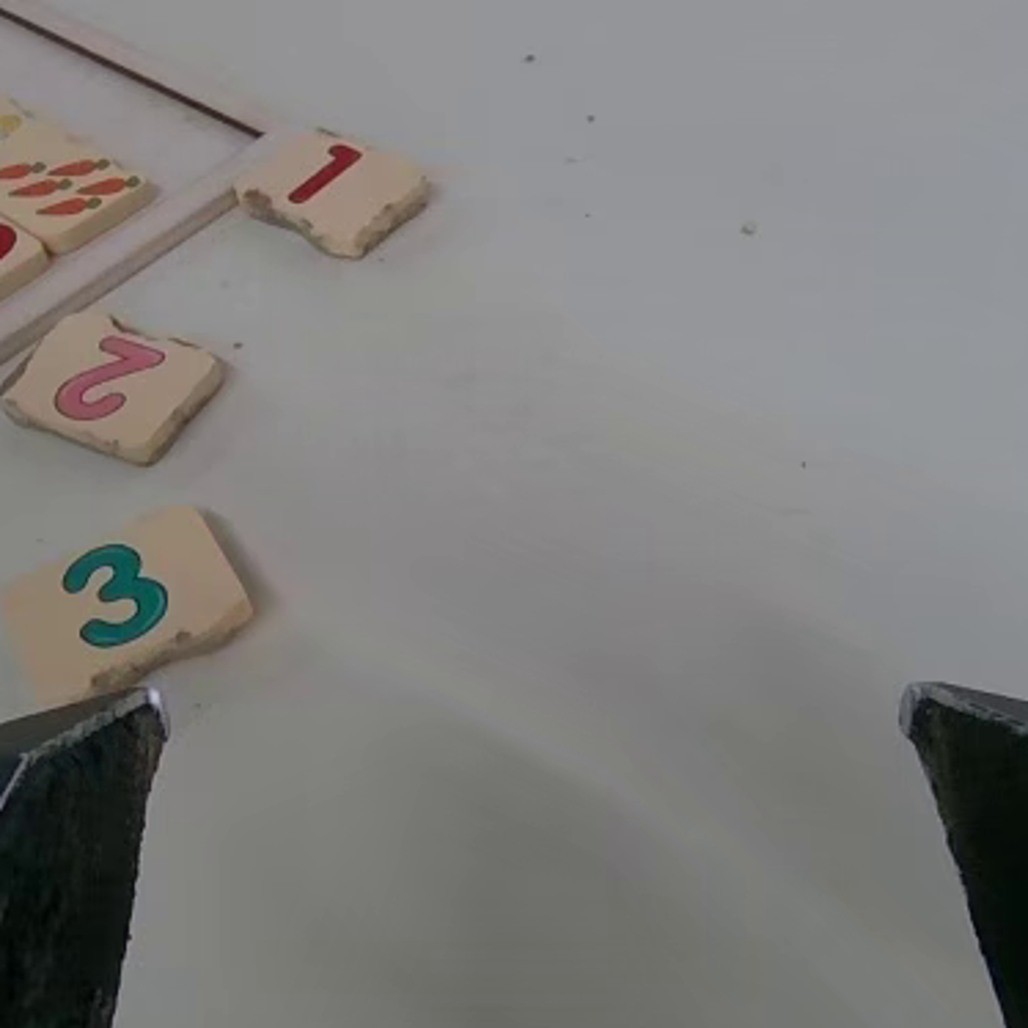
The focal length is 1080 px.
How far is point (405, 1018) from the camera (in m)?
0.128
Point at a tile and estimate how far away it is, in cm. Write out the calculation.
Pixel: (152, 592)
Endpoints: (17, 656), (227, 561)
Apparent size = √((227 - 17)² + (656 - 561)²) = 230 px
Physical size ≈ 3.6 cm
Depth = focal length · physical size / apparent size = 1080 · 3.6 / 230 = 16.9 cm
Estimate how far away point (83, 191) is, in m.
0.234
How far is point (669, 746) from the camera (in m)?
0.149
